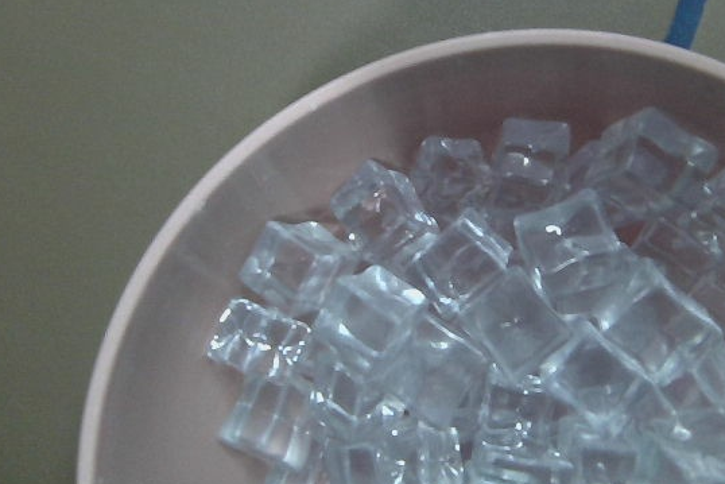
1. need width of the ice seen at (x=256, y=340)
About 1.0 inches
2. Work out how far the pink bowl is from the camera's viewpoint.
About 6.1 inches
3. What distance is the ice seen at (x=256, y=340) from the camera at?
About 6.9 inches
